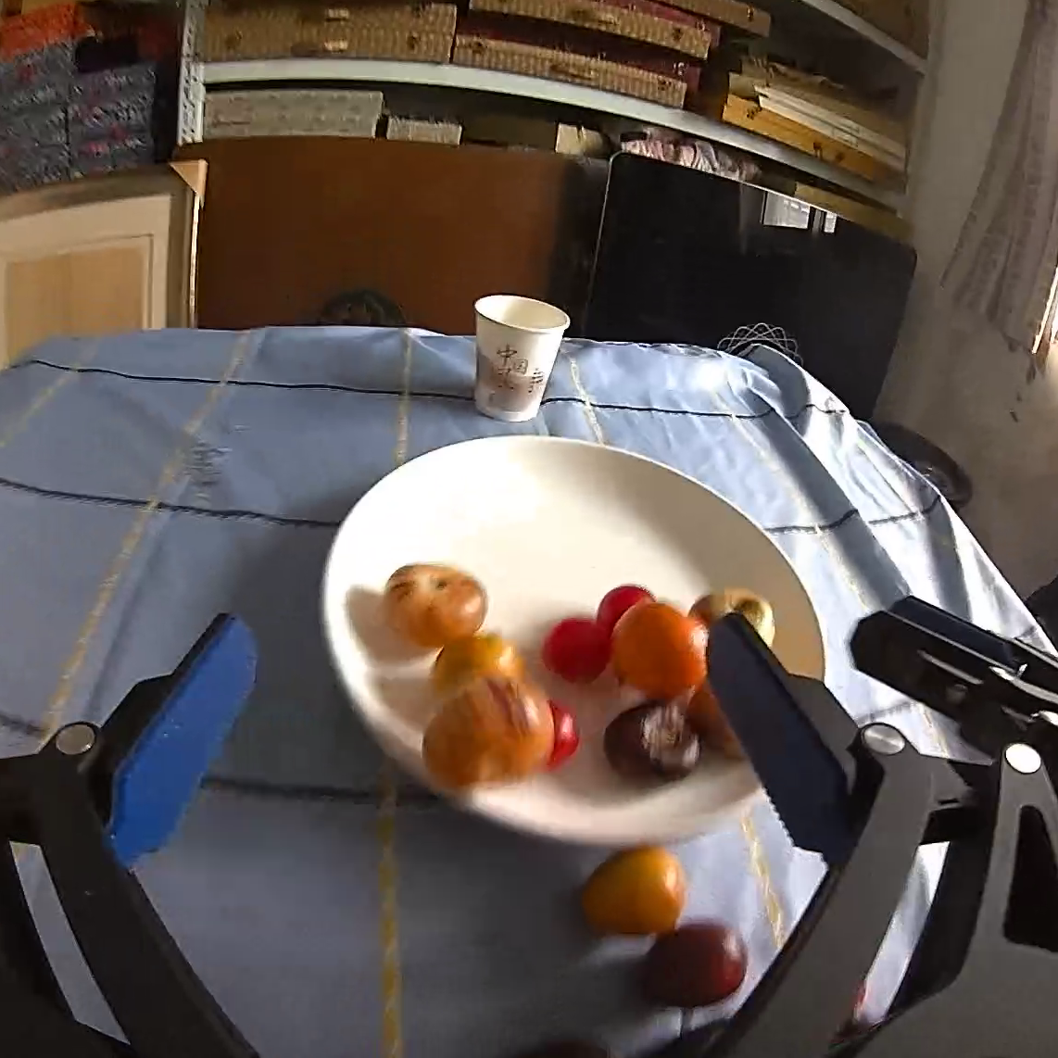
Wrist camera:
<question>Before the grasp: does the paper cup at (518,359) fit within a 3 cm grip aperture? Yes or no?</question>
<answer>no</answer>
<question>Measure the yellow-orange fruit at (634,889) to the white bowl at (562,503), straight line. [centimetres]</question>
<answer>roughly 24.0 cm</answer>
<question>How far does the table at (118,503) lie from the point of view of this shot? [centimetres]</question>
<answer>roughly 31.1 cm</answer>
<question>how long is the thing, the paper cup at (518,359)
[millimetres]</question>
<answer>roughly 104 mm</answer>
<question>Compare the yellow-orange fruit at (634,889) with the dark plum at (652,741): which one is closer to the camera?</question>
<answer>the yellow-orange fruit</answer>
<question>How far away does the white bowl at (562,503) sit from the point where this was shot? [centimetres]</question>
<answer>roughly 35.7 cm</answer>
